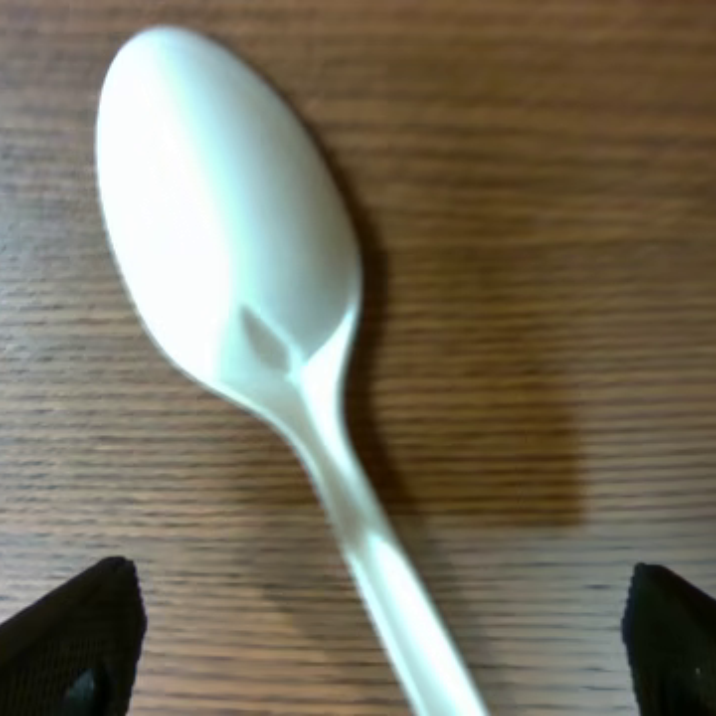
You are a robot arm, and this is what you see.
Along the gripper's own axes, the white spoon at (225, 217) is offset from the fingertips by 0.023 metres to the left, 0.050 metres up and 0.024 metres forward.
